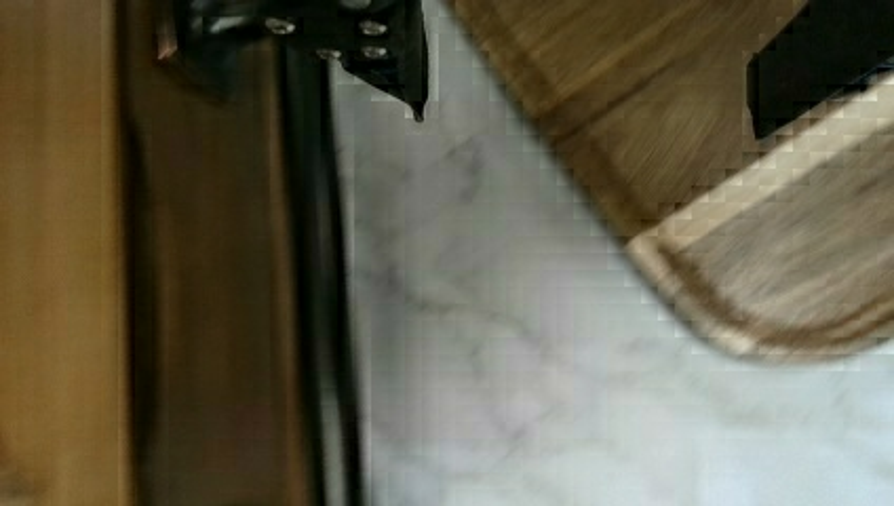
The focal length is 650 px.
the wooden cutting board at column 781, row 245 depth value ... 274 mm
